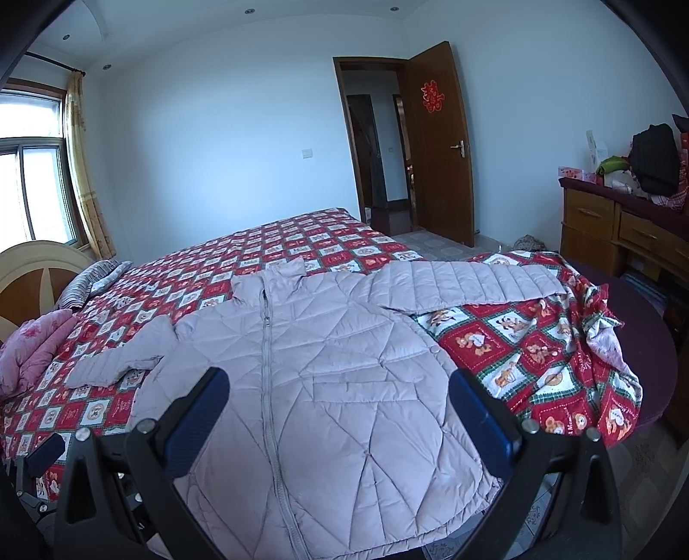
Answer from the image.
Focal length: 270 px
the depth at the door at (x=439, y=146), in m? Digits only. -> 2.07
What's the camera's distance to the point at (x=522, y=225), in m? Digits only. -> 1.63
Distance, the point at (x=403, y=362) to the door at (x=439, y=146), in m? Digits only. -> 2.43
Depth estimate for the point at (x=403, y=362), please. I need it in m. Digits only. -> 0.36
